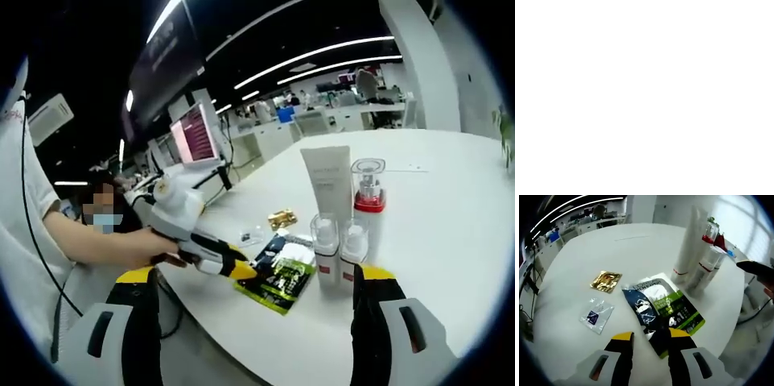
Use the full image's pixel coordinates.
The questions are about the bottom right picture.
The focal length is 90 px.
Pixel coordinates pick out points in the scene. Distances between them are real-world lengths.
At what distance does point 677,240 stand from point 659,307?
1.642ft

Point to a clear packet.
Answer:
(596, 315)

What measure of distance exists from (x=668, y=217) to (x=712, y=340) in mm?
3457

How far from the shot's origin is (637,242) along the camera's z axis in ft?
1.20

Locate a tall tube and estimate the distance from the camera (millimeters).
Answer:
[690, 239], 120 millimeters

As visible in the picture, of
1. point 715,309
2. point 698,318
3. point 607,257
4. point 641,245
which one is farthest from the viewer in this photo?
point 641,245

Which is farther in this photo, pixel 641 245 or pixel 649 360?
pixel 641 245

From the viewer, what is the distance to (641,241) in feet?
1.23

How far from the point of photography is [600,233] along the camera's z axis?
51.1cm

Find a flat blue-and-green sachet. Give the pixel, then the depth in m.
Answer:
(662, 309), 0.159 m

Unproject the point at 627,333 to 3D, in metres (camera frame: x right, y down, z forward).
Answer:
(-0.024, 0.053, 0.095)

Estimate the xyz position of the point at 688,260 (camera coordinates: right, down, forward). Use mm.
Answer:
(84, -61, 154)

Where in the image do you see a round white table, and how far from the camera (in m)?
[639,245], 0.342 m

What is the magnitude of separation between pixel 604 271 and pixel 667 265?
189 mm

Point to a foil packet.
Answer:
(606, 281)

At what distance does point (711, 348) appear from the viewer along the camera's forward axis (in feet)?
0.36

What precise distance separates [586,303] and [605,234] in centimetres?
54.7

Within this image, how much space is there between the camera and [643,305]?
0.16 m

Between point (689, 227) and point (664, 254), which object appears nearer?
point (689, 227)

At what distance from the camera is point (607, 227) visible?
681 mm

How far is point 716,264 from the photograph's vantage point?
0.13 metres

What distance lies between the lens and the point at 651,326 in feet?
0.46
